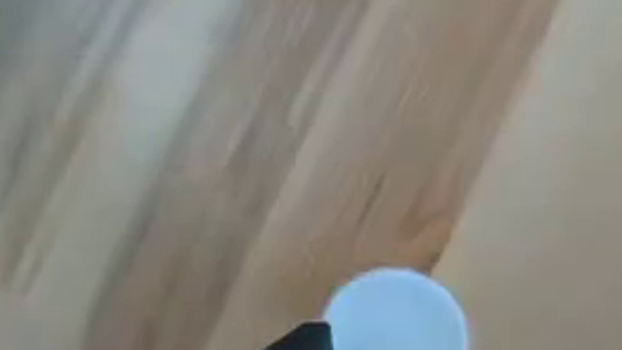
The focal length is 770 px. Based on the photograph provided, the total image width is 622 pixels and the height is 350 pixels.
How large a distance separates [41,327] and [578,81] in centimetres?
14.6

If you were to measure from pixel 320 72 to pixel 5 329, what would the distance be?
98 millimetres

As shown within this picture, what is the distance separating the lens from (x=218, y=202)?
194mm

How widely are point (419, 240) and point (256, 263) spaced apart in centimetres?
4.1

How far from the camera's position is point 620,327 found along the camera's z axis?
18.7cm

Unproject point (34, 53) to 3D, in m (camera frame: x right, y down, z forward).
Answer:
(-0.065, -0.029, 0.198)

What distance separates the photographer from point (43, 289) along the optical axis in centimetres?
19.4

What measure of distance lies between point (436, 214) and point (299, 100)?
0.04 meters

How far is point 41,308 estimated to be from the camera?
0.19 meters

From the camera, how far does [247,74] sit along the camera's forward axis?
0.20 metres

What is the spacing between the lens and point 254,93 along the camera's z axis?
0.641 ft

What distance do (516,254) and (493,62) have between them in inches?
1.94

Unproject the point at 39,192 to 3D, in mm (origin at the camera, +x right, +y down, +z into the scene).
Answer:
(-64, 5, 196)

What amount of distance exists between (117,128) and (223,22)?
3.7 cm

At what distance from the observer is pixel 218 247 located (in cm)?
19.3

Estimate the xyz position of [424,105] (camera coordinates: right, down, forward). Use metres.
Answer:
(0.029, -0.018, 0.193)

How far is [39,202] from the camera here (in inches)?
7.71

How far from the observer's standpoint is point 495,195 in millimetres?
191
